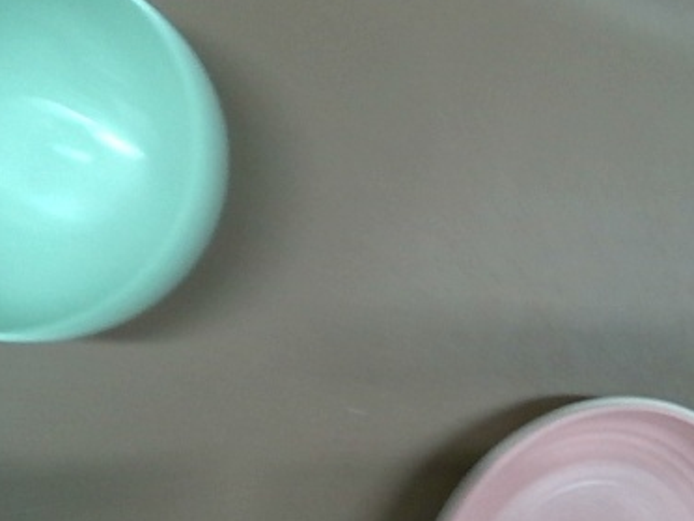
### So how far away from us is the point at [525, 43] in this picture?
34.3 cm

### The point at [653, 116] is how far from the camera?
35.3 cm

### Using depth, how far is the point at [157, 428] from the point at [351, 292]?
10.1 cm

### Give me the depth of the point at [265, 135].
32.0 cm

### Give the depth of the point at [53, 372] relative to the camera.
30.1 cm

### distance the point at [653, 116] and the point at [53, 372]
30.0 cm

